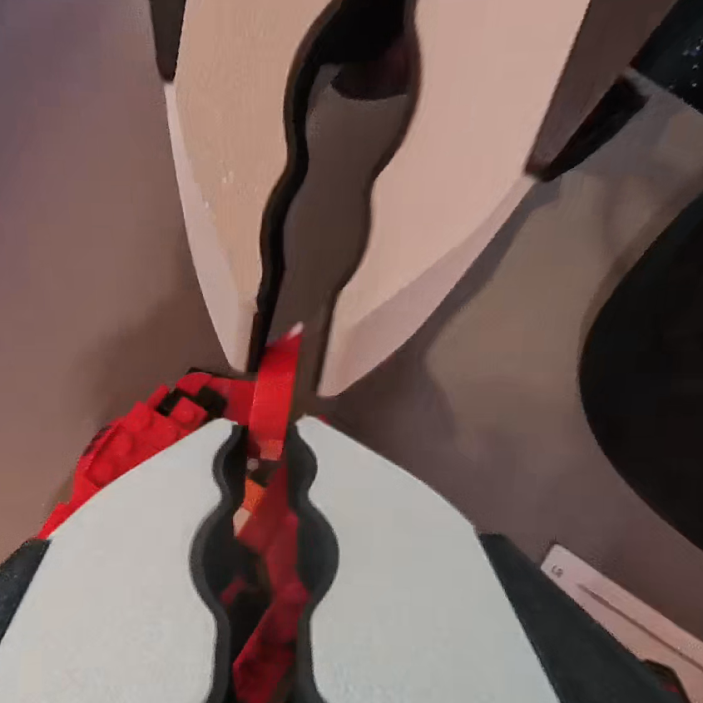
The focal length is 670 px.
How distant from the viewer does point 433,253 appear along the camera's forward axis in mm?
129

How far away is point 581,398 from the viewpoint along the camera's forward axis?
0.689ft

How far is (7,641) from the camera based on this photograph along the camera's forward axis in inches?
2.75

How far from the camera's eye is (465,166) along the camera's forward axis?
0.415 ft

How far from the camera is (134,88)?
9.26 inches

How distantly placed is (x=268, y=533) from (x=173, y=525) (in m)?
0.068

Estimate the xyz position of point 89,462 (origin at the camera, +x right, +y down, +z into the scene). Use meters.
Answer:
(-0.065, 0.028, 0.157)

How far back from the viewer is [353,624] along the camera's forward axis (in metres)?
0.078

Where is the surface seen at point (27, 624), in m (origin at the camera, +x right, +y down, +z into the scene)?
(-0.040, 0.033, 0.073)

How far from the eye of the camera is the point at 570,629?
8.0 cm

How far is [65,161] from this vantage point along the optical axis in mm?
221

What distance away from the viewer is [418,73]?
0.410 ft

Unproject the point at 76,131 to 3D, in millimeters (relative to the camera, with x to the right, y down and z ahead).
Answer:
(-92, -71, 226)

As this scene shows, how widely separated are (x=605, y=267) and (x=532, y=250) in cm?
2.3
